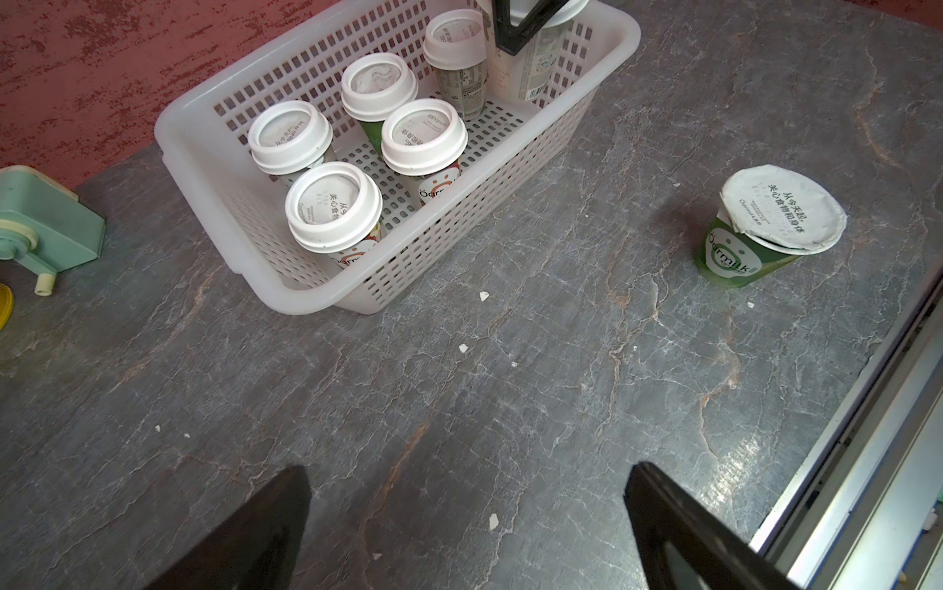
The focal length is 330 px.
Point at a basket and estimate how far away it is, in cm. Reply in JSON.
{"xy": [518, 136], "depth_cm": 22.6}
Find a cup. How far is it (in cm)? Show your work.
Pixel: (290, 133)
Opposite edges: (255, 161), (326, 119)
Apparent span = √((326 − 255)² + (161 − 119)²) = 82 px
Real span ≈ 6.8 cm
Distance = focal length × real span / apparent span = 330 × 6.8 / 82 = 27.4 cm
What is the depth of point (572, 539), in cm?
21.3
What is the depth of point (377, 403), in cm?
26.3
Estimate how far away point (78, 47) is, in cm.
37.1
